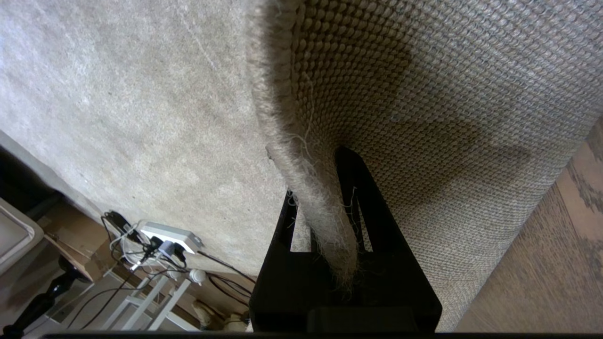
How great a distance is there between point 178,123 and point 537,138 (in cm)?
40.4

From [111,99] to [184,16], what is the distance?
253 millimetres

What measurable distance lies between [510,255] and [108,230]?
1.266 meters

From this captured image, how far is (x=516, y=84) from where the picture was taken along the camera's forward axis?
18.5cm

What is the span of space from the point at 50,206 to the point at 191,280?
1.853 feet

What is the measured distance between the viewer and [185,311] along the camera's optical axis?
1.608 metres

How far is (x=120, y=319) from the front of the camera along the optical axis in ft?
4.041

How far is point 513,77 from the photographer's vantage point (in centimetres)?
18.2

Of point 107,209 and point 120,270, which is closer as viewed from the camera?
point 107,209

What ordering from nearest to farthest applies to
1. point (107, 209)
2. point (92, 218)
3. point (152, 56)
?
1. point (152, 56)
2. point (107, 209)
3. point (92, 218)

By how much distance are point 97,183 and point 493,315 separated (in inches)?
36.18

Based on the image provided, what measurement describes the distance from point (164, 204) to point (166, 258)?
18.7 centimetres

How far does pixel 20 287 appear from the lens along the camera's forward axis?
1.429 metres

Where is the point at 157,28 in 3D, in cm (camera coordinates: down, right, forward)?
(-15.4, -15.1, 31.9)

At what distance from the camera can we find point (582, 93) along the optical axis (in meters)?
0.180

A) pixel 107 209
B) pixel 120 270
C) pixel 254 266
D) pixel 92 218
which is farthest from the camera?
pixel 120 270

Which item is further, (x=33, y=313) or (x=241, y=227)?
(x=33, y=313)

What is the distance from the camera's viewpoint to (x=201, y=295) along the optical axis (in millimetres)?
1350

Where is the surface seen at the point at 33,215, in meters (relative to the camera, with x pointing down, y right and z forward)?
(0.134, -0.888, 1.012)

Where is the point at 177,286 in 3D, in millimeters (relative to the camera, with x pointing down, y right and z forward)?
(413, -459, 1133)

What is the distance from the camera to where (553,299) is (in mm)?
356

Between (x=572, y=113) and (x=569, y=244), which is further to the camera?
(x=569, y=244)

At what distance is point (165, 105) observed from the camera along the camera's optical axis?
415mm
